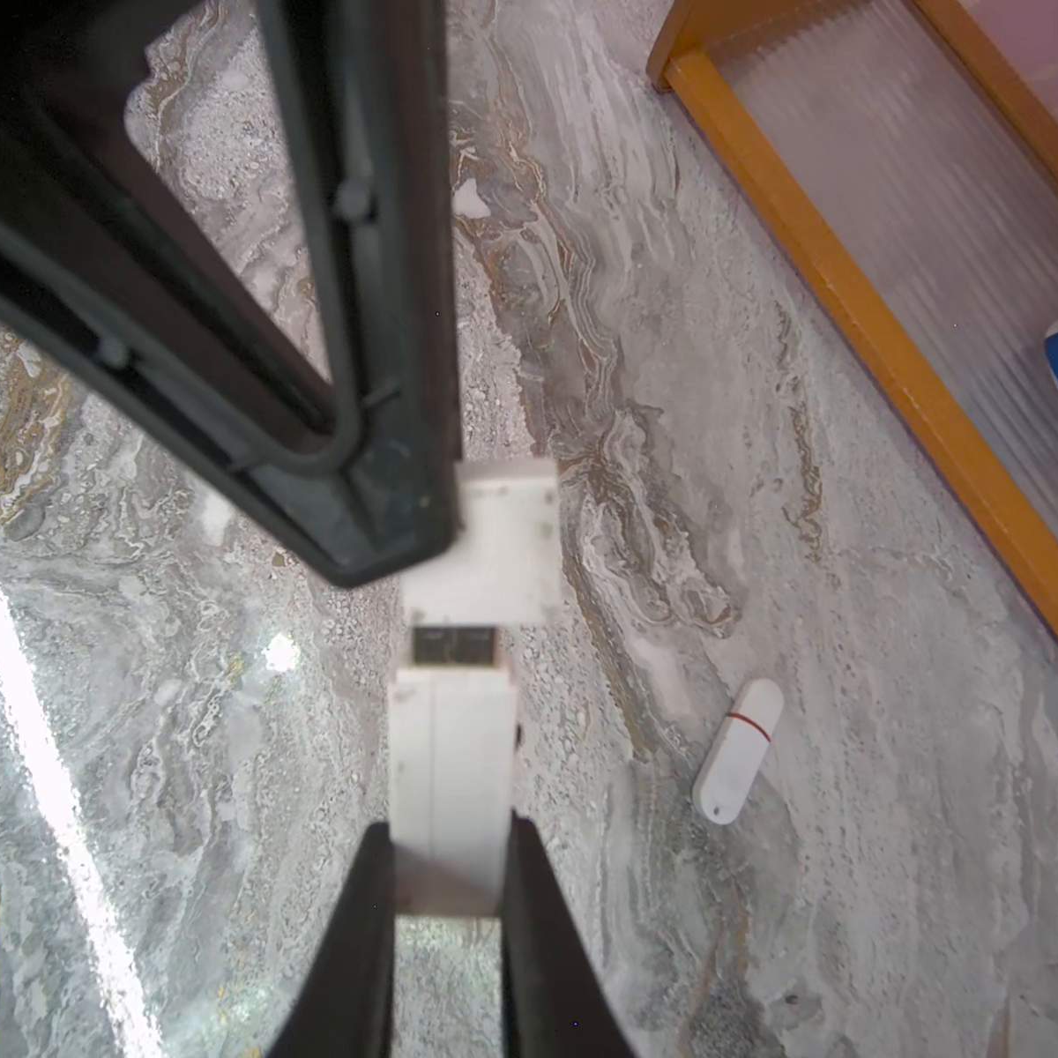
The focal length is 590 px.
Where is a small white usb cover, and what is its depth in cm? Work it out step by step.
Pixel: (744, 740)
Endpoints: (707, 819), (768, 679)
Span in the image = √((768 − 707)² + (819 − 679)²) = 153 px
Physical span ≈ 5.9 cm
Depth = focal length × physical span ÷ span in the image = 590 × 5.9 ÷ 153 = 22.8 cm
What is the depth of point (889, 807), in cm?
24.8
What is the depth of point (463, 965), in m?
0.066
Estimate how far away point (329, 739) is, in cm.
22.5
